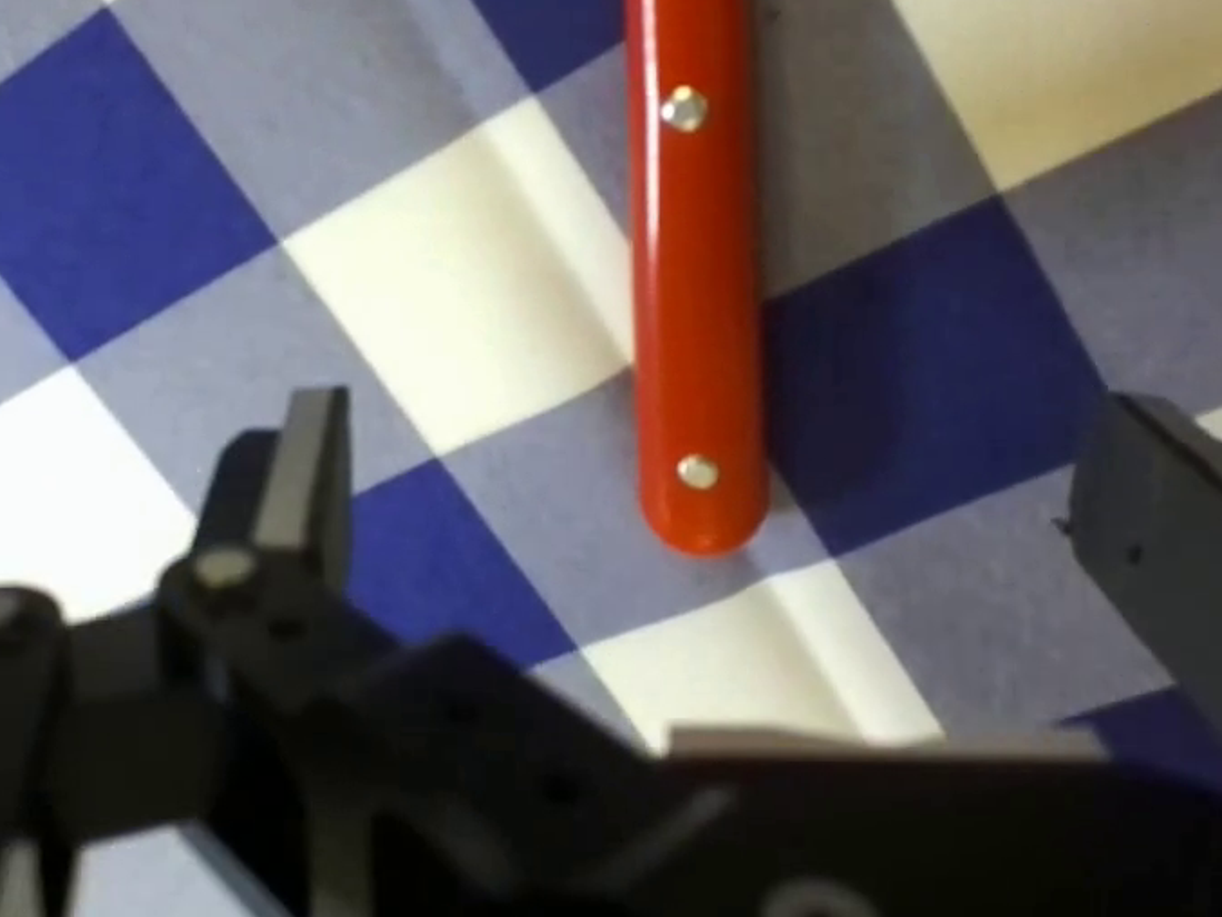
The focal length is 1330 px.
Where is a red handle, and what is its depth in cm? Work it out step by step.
Position in the image: (695, 281)
Edge pixels: (633, 248), (754, 244)
Apparent span = √((754 - 633)² + (248 - 244)²) = 121 px
Real span ≈ 1.6 cm
Depth = focal length · real span / apparent span = 1330 · 1.6 / 121 = 17.6 cm
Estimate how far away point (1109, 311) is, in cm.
17.4
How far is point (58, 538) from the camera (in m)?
0.23
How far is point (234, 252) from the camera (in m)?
0.20
